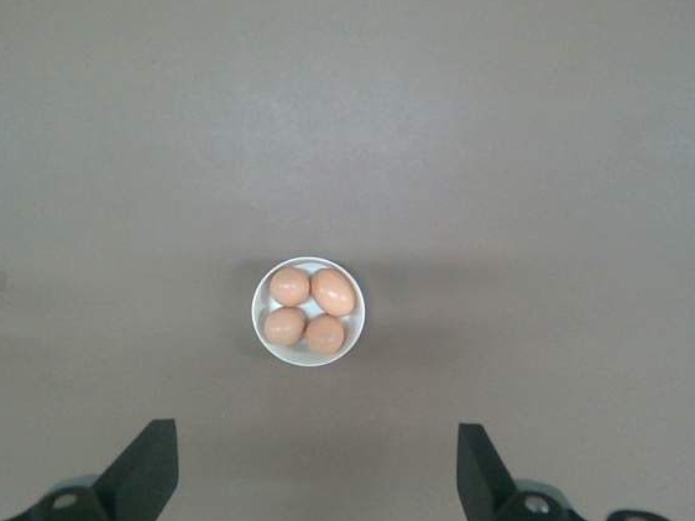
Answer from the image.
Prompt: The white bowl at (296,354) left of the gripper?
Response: yes

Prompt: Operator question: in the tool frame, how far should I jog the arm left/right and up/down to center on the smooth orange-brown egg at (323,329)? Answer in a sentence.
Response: To center the smooth orange-brown egg at (323,329) on the tool axis, the gripper moves 1.7 cm left and 5.3 cm down.

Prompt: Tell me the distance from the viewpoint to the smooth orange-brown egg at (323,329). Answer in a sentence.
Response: The scene depth at the smooth orange-brown egg at (323,329) is 50.9 cm.

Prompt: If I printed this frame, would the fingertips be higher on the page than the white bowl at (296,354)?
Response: No.

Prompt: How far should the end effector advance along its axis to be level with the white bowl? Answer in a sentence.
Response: The white bowl lies ahead of the gripper tips, along the gripper axis, by 34.8 cm.

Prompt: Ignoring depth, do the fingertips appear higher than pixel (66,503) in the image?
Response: Yes.

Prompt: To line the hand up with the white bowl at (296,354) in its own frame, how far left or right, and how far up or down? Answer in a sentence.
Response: In gripper coordinates, pointing the fingers straight at the white bowl at (296,354) calls for a shift of 4.7 cm left and 8.3 cm down.

